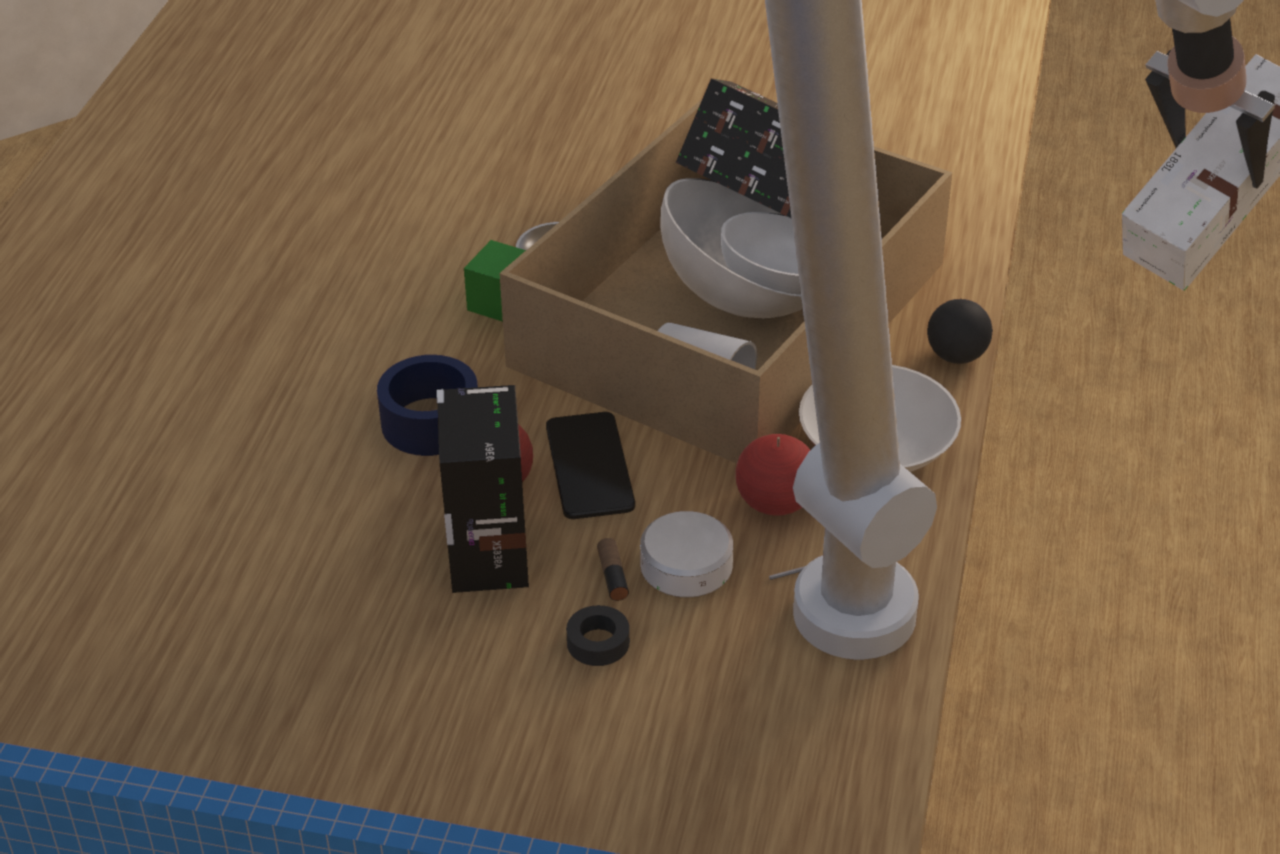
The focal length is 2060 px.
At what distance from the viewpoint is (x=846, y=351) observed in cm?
158.5

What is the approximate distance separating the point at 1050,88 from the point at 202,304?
7.972ft

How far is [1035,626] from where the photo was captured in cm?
305.6

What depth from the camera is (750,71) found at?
2.557 metres

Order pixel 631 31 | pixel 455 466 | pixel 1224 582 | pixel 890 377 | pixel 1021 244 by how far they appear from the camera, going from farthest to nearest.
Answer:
pixel 1021 244 → pixel 1224 582 → pixel 631 31 → pixel 455 466 → pixel 890 377

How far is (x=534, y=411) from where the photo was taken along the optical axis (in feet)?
6.794

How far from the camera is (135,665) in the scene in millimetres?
1816

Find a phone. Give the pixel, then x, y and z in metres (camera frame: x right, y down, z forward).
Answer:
(590,465), at (-0.048, 0.037, 1.997)

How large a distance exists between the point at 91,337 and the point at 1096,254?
213.4 centimetres

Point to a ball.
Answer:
(959, 331)

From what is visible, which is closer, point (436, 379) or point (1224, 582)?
point (436, 379)

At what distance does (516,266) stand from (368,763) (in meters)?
0.561

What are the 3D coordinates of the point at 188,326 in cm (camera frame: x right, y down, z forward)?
(-47.8, -10.6, 218.0)

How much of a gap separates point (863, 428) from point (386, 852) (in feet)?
2.389

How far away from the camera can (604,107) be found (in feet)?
8.193

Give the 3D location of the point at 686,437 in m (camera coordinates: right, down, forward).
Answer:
(0.046, 0.010, 2.029)

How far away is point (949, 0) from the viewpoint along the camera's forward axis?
105.69 inches

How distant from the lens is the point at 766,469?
190.7cm
